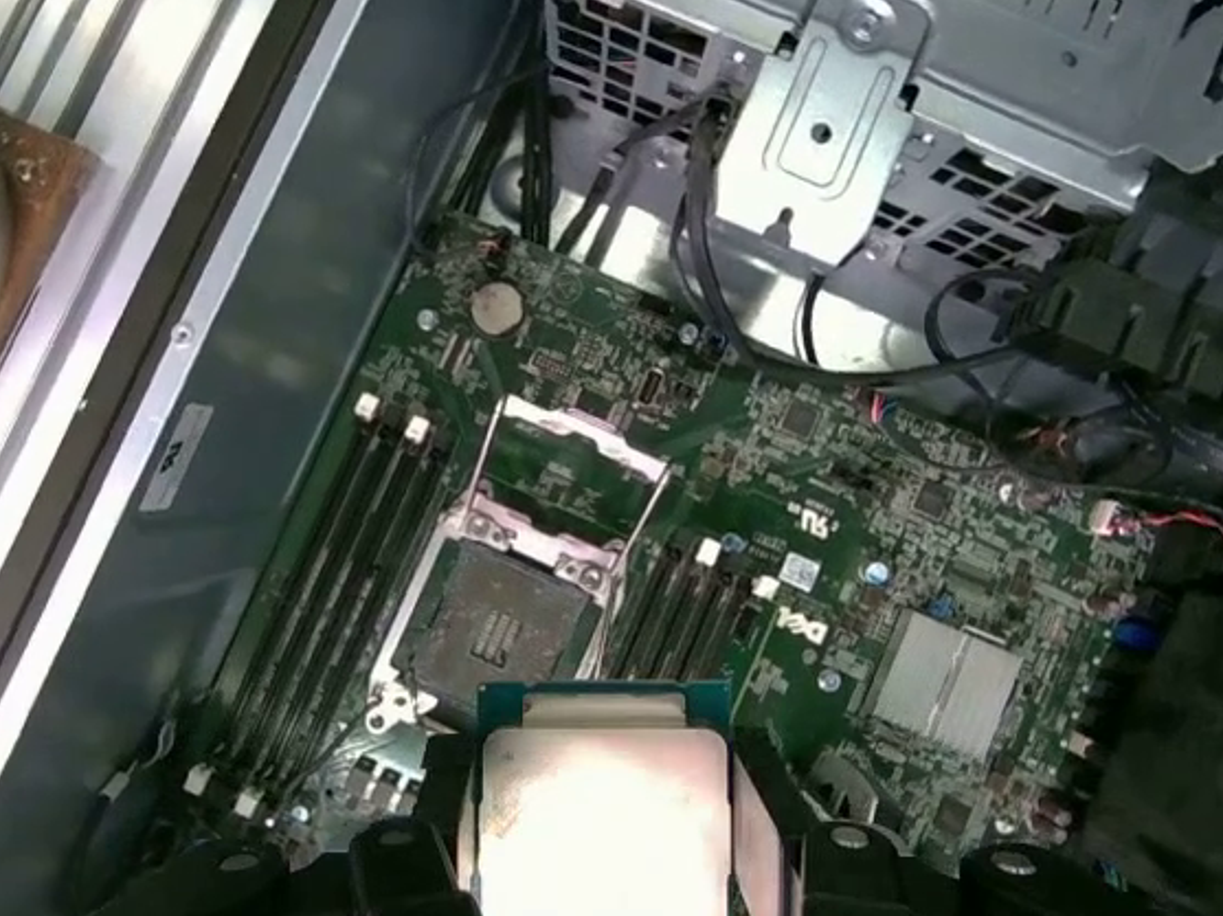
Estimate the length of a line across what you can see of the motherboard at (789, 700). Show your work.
Physical size ≈ 30.9 cm
Opposite edges: (297, 494), (1071, 819)
Size in the image = √((1071 - 297)² + (819 - 494)²) = 839 px
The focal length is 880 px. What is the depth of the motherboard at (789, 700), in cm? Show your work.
Distance = focal length · physical size / size in the image = 880 · 30.9 / 839 = 32.4 cm
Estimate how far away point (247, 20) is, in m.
0.366
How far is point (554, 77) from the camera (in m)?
0.341
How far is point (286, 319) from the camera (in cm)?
25.1
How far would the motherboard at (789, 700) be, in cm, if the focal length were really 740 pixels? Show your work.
Distance = focal length · physical size / size in the image = 740 · 30.9 / 839 = 27.3 cm
